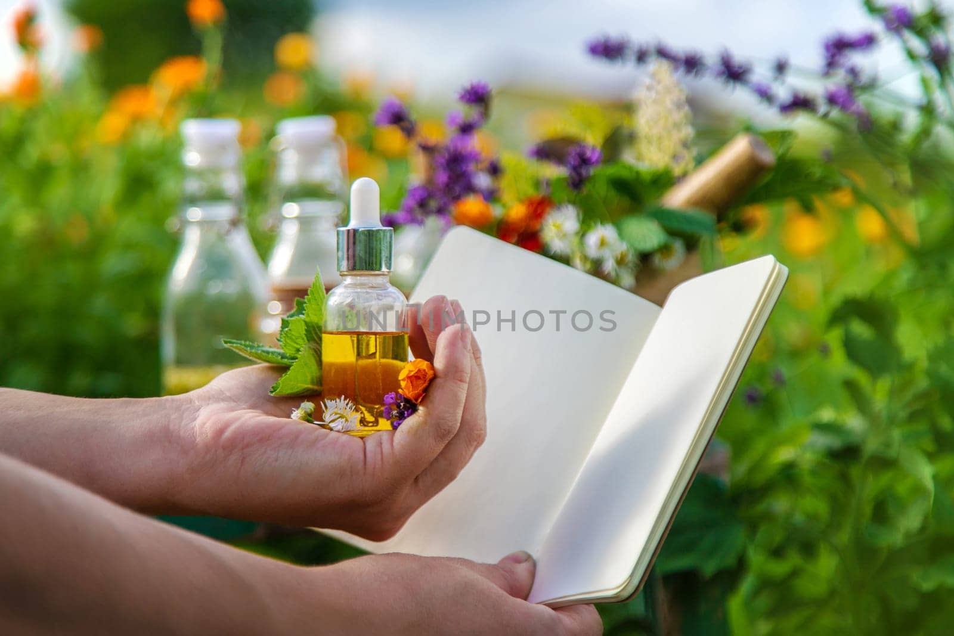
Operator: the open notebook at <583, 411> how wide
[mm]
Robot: Maybe 160 mm.
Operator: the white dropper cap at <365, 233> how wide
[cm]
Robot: It's about 2.1 cm across.
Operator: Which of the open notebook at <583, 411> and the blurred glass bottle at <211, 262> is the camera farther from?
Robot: Farther: the blurred glass bottle
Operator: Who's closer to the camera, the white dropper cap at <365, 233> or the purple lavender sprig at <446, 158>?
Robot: That would be the white dropper cap.
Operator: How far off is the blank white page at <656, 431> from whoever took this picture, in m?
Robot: Roughly 0.467 m.
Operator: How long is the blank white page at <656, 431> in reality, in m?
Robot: It measures roughly 0.148 m.
